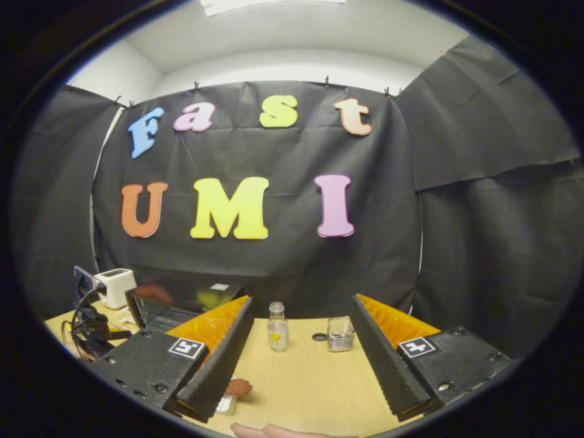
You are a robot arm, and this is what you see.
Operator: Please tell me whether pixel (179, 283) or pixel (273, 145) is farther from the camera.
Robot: pixel (273, 145)
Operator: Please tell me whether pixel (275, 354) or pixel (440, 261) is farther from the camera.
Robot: pixel (440, 261)
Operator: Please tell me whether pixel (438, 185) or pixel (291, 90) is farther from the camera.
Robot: pixel (291, 90)
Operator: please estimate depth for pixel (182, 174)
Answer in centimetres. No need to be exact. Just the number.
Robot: 82
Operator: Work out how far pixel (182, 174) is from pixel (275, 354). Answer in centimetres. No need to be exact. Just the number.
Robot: 93
